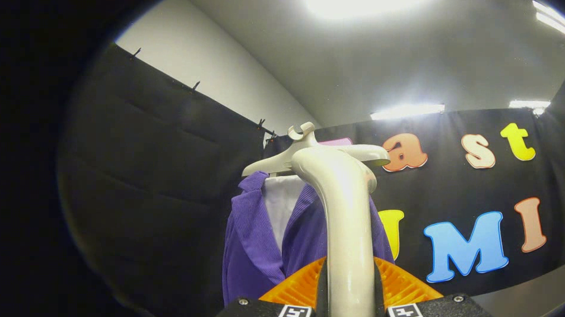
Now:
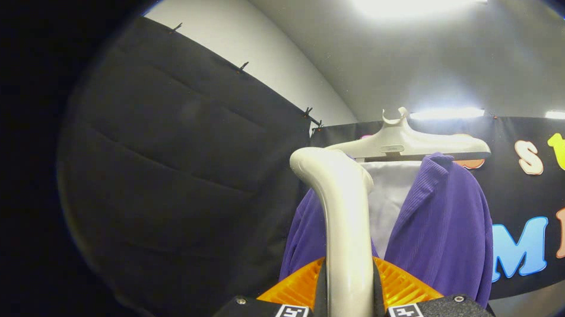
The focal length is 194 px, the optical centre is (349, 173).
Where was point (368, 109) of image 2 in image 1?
[326, 113]
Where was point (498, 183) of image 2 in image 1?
[444, 180]
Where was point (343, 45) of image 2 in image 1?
[297, 53]
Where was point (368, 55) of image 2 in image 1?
[323, 60]
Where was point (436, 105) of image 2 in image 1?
[394, 104]
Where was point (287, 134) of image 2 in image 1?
[240, 148]
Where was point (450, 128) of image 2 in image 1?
[395, 128]
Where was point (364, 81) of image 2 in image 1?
[321, 86]
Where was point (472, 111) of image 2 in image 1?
[431, 107]
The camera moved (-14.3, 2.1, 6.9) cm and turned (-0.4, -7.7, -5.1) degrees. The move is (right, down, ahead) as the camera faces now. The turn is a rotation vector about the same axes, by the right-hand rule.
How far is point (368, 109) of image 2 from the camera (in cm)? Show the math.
Same point in image 1: (326, 113)
Lens distortion: too large to triangulate
Estimated depth ≈ 291.4 cm
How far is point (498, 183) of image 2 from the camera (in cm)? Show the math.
Same point in image 1: (444, 180)
Lens distortion: too large to triangulate
Estimated depth ≈ 67.4 cm
